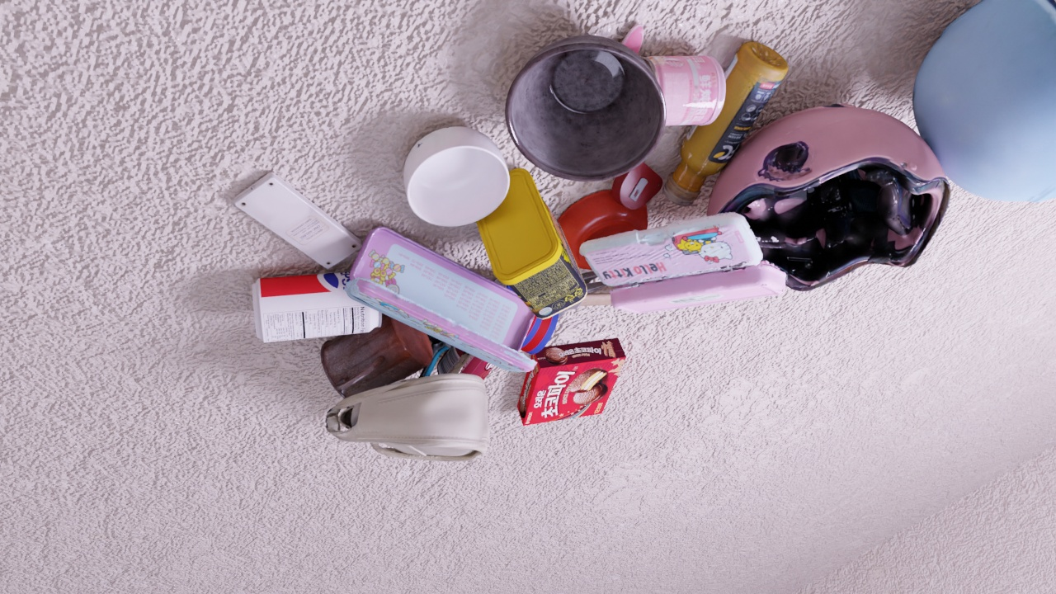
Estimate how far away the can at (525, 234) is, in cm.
81.4
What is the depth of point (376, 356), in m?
0.855
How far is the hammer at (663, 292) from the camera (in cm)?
103.3
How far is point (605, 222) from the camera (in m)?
0.890
